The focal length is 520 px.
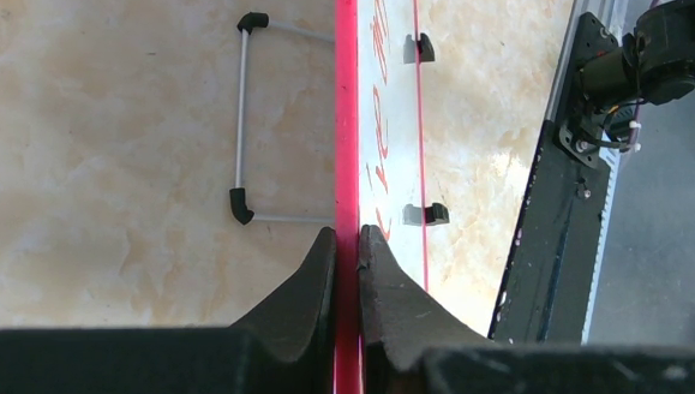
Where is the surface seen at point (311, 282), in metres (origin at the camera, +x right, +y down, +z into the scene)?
(-0.007, 0.016, 0.101)

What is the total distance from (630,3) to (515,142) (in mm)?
357

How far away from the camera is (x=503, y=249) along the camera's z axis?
0.50 m

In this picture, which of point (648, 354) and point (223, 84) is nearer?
point (648, 354)

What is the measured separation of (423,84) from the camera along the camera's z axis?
0.48 meters

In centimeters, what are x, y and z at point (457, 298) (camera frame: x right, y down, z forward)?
(9.7, 8.9, 46.1)

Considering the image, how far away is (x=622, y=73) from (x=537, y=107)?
95 mm

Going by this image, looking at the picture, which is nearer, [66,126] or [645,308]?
[66,126]

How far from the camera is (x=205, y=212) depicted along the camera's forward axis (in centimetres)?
35.1

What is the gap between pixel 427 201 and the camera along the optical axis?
458 millimetres

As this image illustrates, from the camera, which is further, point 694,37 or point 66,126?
point 694,37

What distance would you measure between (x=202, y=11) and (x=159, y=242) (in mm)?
167

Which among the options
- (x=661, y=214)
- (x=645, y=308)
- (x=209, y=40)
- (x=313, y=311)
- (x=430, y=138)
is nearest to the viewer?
(x=313, y=311)

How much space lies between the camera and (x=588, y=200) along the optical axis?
578 mm

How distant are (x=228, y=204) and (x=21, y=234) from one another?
12.3cm

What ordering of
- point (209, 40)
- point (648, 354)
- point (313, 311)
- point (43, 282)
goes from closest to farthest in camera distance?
point (648, 354)
point (313, 311)
point (43, 282)
point (209, 40)

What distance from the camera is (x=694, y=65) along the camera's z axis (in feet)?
1.57

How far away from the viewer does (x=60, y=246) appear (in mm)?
302

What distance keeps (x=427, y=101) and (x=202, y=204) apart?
0.23 metres

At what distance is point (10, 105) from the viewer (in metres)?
0.30

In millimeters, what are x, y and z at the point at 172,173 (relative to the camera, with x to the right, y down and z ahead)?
(-116, -16, 342)

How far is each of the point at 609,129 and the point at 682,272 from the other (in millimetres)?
220

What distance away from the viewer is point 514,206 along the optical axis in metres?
0.52
